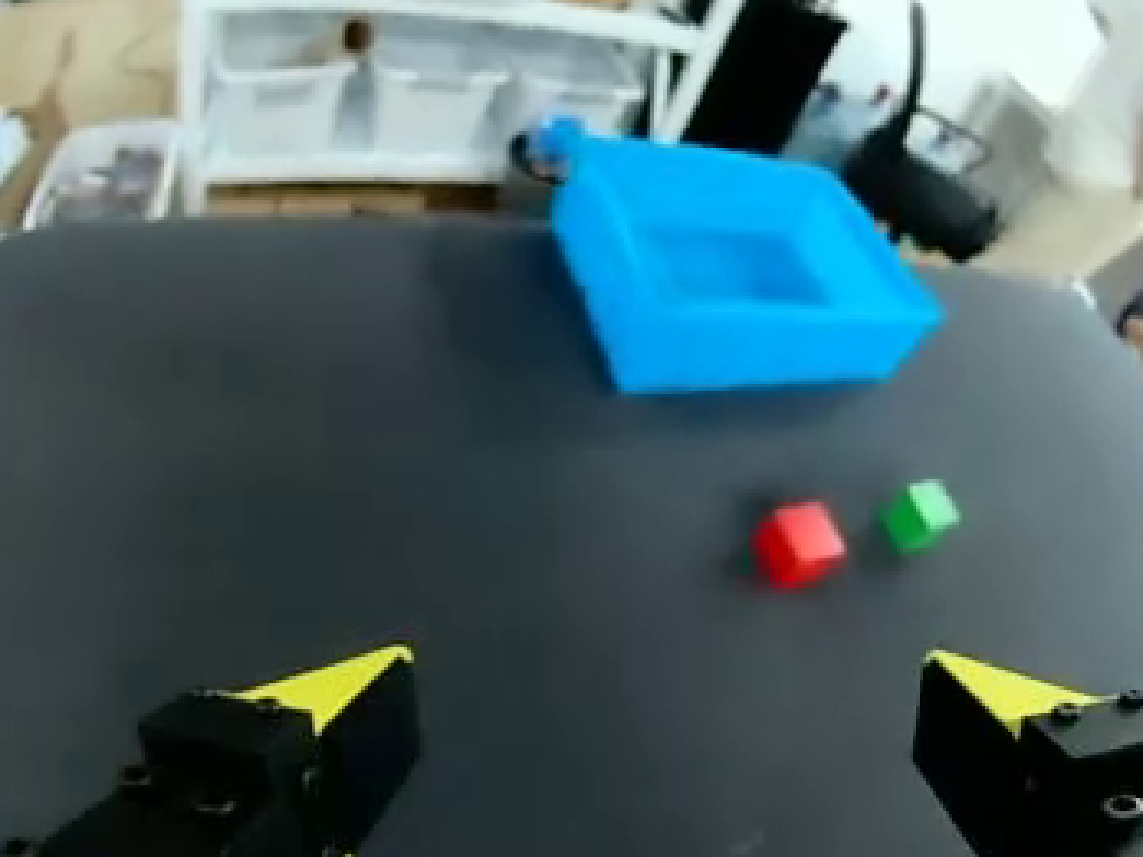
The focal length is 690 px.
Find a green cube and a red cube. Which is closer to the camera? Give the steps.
Green cube: pixel (918, 520), depth ≈ 38.5 cm
Red cube: pixel (803, 546), depth ≈ 33.4 cm
Depths: 33.4 < 38.5
Answer: red cube
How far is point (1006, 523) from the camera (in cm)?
45.2
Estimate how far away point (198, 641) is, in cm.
21.3
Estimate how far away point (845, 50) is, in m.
2.069
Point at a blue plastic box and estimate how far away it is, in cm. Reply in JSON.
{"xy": [727, 267], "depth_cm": 51.1}
